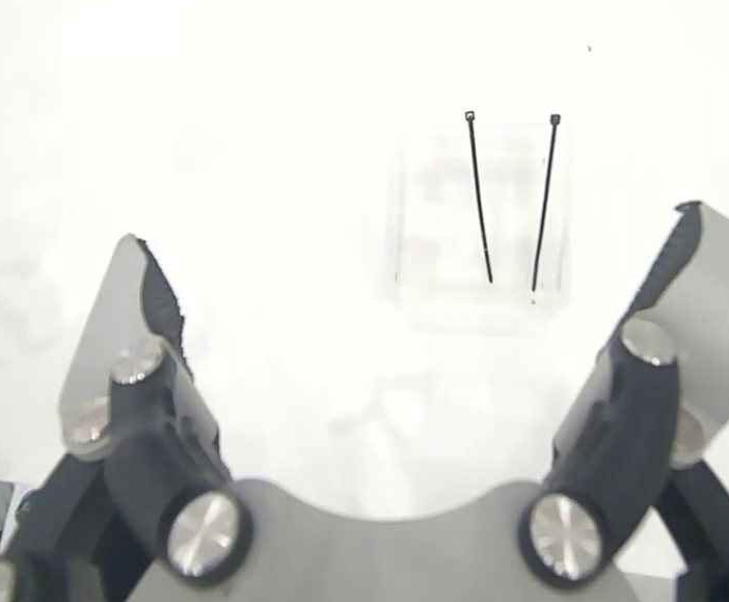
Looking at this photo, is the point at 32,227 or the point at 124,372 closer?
the point at 124,372

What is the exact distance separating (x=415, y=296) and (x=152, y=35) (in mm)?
233

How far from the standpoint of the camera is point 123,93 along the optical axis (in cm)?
29.6

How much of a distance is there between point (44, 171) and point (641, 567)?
1.347ft

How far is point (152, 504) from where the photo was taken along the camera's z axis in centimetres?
7.9

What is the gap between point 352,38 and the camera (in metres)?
0.26

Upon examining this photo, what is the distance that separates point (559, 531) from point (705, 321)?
0.144ft

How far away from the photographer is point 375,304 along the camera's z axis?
0.28 metres

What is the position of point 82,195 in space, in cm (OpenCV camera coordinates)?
(-17.6, -7.1, 31.3)

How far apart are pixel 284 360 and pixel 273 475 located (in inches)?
2.58

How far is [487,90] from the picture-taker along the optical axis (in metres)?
0.25

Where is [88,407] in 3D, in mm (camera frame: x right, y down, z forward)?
(-46, 16, 93)

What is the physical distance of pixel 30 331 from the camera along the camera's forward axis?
1.099 feet

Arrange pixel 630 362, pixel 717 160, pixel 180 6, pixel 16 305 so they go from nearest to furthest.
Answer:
pixel 630 362 < pixel 717 160 < pixel 180 6 < pixel 16 305

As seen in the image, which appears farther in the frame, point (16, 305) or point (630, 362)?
point (16, 305)

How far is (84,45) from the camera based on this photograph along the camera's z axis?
0.29 metres

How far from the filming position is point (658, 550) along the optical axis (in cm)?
24.9
